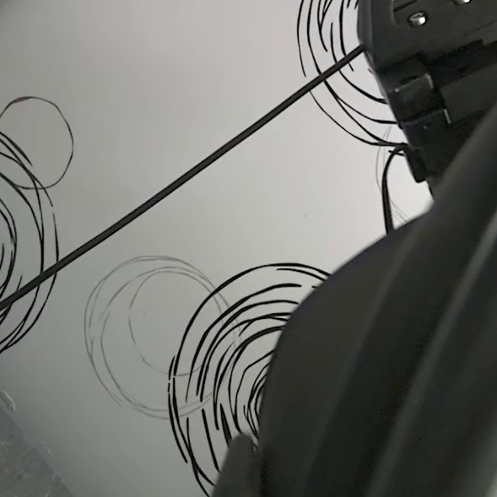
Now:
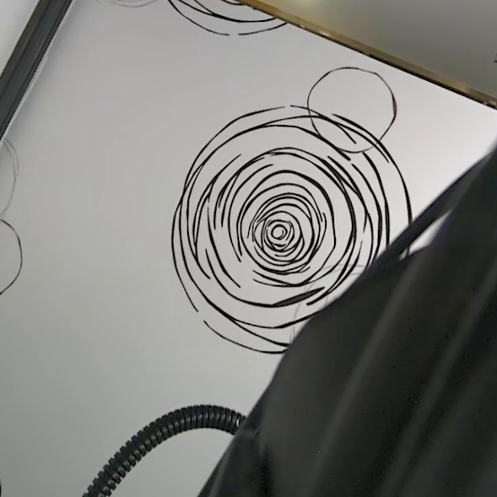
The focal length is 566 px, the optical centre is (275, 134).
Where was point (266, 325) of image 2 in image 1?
[372, 117]
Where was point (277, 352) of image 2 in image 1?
[367, 140]
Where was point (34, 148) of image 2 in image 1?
out of view
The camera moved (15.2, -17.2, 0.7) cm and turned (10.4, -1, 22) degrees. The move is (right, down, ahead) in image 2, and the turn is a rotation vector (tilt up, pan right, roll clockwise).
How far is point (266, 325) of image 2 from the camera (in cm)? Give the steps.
Same point in image 1: (372, 117)
Lens distortion: small, but non-square pixels can throw off triangulation
Estimated depth: about 73.9 cm
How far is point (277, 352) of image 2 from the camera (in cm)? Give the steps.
Same point in image 1: (367, 140)
Lens distortion: small, but non-square pixels can throw off triangulation
Estimated depth: about 73.1 cm
